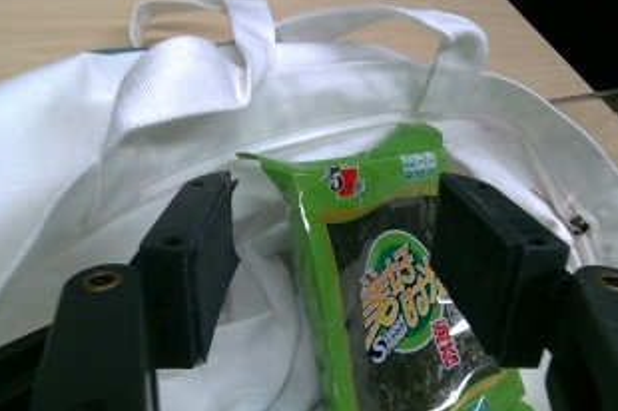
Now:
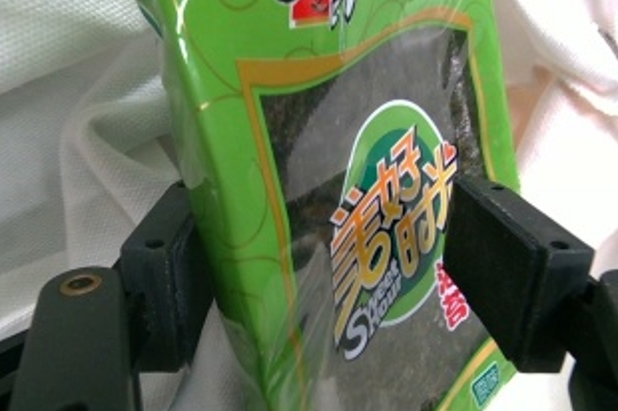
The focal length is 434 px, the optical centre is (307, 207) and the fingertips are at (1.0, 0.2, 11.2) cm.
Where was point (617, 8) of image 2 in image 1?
[546, 180]
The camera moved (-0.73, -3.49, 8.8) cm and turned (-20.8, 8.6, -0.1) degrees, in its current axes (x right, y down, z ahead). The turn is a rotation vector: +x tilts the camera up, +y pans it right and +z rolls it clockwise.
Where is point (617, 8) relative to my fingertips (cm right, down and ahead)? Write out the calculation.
Same point in image 1: (546, 180)
Lens distortion: small
Corrected for the turn = (546, 180) rotated by (20.8, -8.6, 0.1) degrees = (484, 19)
Disparity in x = 484 - 617 = -133 px
Pixels from centre = 484 - 307 = 177 px
Depth = (focal length * move right - pixels from centre * move ahead) / disparity = (434 * (-0.73) - 177 * 8.8) / (-133) = (-316.82 - 1557.6) / (-133) = -1874.42 / (-133) = 14.1 cm
Right of the camera = (x - centre x) * depth / focal length = (617 - 307) * 14.1 / 434 = 10.1 cm
Down from the camera = (y - centre y) * depth / focal length = (8 - 207) * 14.1 / 434 = -6.5 cm
Offset = (right, down, depth) - fingertips = (10.1, -6.5, 14.1) - (1.0, 0.2, 11.2) = (9.1, -6.7, 2.9) cm
Between the fingers? no
